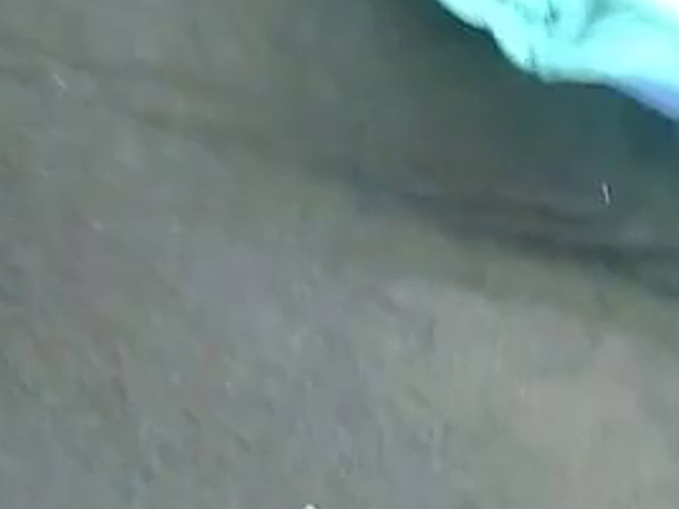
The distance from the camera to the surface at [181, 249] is 23 centimetres.
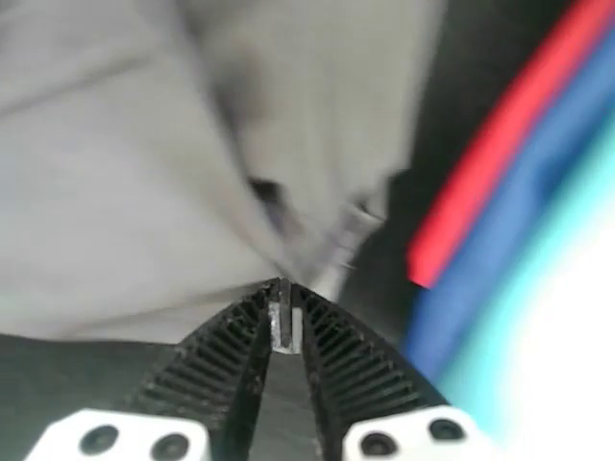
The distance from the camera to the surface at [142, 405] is 8 centimetres.
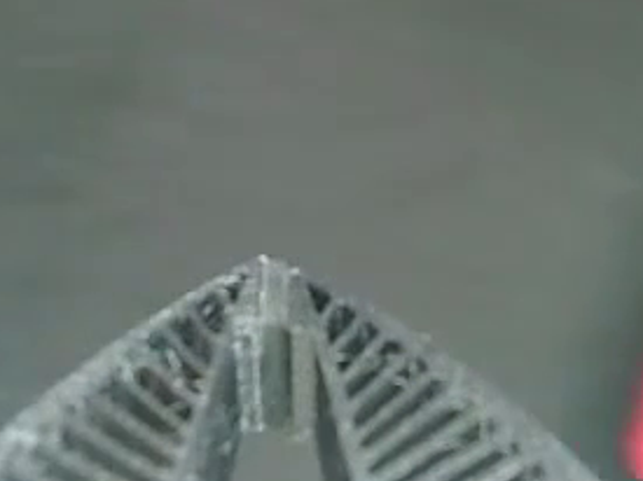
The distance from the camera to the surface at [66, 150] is 23 centimetres.
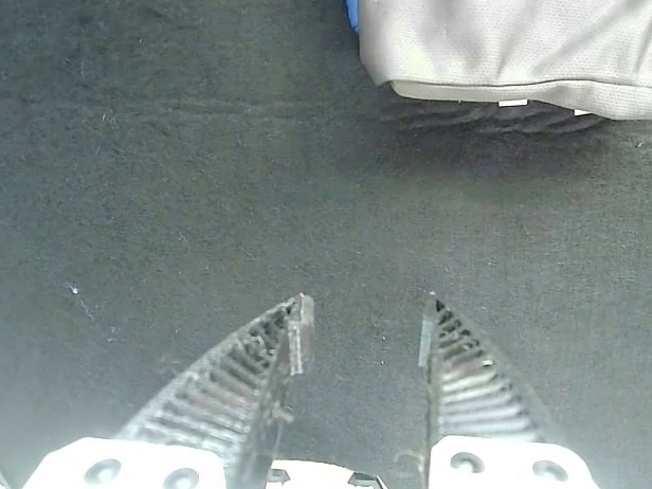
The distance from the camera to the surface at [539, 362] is 29 centimetres.
